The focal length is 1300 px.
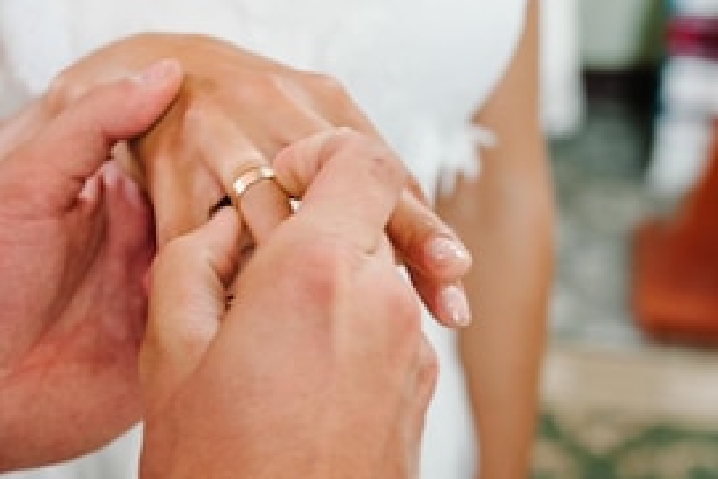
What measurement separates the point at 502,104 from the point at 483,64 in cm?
6

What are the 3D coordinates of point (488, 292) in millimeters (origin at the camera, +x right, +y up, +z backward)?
(106, -43, -1093)

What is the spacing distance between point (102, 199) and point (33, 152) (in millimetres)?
57

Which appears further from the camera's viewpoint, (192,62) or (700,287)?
(700,287)

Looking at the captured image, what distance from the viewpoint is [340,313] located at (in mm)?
445

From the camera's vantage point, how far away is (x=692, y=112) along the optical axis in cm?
290

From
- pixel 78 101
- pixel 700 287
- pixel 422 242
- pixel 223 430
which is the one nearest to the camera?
pixel 223 430

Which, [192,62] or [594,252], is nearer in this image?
[192,62]

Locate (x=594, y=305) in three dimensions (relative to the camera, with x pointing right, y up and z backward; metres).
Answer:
(0.44, -0.12, -2.52)

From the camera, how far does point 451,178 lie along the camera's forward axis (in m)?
1.06

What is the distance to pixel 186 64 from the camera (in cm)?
65

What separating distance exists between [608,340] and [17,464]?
1884 mm

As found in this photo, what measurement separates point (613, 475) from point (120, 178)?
157 cm

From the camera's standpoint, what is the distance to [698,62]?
2851mm

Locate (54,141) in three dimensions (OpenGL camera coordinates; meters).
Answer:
(-0.15, 0.05, -0.62)

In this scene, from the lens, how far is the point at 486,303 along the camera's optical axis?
110 centimetres

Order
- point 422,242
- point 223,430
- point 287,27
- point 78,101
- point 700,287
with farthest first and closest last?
point 700,287 → point 287,27 → point 78,101 → point 422,242 → point 223,430

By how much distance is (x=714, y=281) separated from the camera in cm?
253

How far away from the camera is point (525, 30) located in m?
1.09

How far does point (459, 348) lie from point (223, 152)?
57cm

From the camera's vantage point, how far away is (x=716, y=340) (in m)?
2.44

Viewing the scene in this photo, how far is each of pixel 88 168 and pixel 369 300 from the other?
231 millimetres

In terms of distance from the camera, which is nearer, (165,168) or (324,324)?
(324,324)
